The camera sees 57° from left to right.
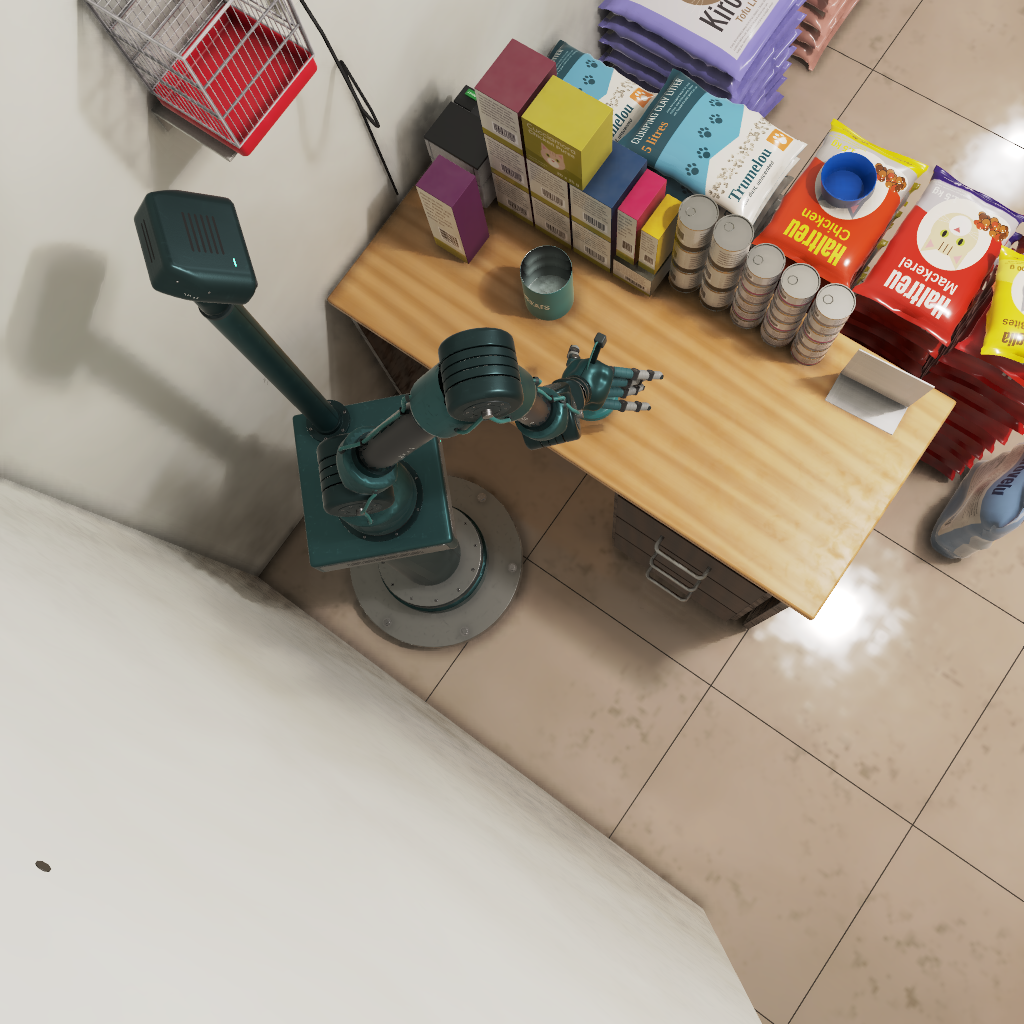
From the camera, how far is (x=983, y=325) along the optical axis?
6.416 feet

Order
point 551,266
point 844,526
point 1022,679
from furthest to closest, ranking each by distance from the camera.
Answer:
1. point 1022,679
2. point 551,266
3. point 844,526

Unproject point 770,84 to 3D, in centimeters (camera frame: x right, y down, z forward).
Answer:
(73.4, -121.3, 267.8)

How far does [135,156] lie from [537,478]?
4.886 feet

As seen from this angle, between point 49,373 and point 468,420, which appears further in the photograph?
point 49,373

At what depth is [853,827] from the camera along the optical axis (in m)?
2.400

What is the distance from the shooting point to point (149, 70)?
4.301 ft

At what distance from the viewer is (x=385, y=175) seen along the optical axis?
2.006 m

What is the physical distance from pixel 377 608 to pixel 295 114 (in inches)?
52.95

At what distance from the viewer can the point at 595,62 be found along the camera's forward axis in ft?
7.390

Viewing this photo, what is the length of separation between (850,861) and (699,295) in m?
1.470

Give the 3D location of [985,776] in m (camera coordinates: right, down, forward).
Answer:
(1.203, 0.672, 2.397)

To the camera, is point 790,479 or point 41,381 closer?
point 41,381

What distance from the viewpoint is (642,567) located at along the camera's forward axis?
2.586 metres

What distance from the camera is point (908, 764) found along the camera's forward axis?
7.937ft

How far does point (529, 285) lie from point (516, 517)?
0.791 metres

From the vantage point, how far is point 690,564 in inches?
84.03

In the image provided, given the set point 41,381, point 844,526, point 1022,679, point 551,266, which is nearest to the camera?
point 41,381

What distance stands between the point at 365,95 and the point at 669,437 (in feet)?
2.911

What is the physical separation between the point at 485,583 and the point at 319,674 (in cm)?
82.0

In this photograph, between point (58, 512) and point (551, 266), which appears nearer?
point (58, 512)

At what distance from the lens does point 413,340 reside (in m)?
2.042

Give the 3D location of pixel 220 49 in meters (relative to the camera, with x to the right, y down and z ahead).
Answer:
(-0.420, -0.666, 1.358)
